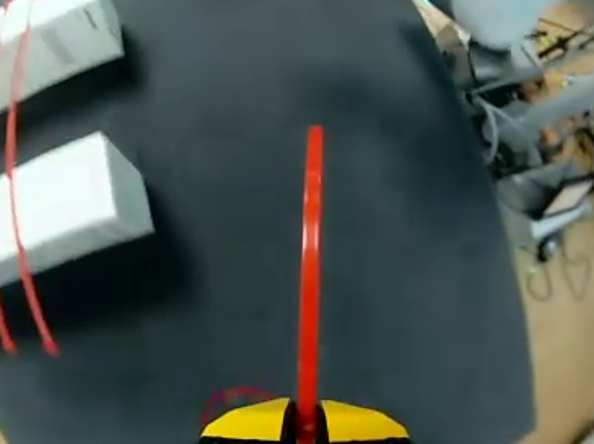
A string stretched from the point at [49, 57] to the point at [287, 174] would measure 297 millimeters.
From the look of it, the point at [49, 57] is 267 millimeters from the camera.
From where the picture was taken, the point at [277, 212] is about 336 millimeters away.
The distance between the lens and the point at [287, 174] is 343 millimeters.
Along the camera's viewing axis, the point at [472, 405] is 344 millimeters out.
The point at [168, 251] appears at a camera distance of 313 millimeters.
